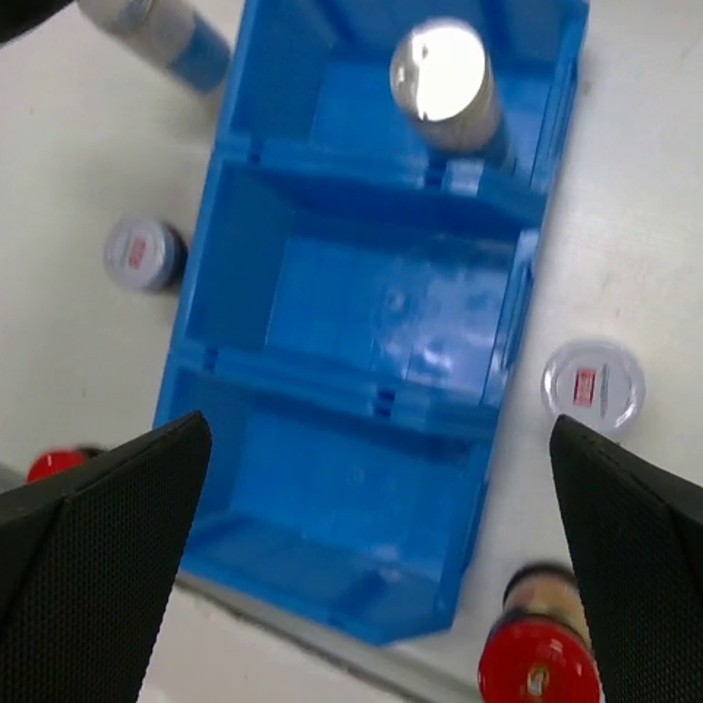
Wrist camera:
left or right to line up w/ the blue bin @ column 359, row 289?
left
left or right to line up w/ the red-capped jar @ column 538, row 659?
right
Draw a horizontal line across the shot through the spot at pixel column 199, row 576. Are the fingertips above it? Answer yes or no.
yes
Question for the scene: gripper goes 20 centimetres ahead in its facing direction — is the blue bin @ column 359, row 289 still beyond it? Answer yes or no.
yes
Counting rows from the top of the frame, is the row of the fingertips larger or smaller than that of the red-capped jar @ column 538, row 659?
smaller
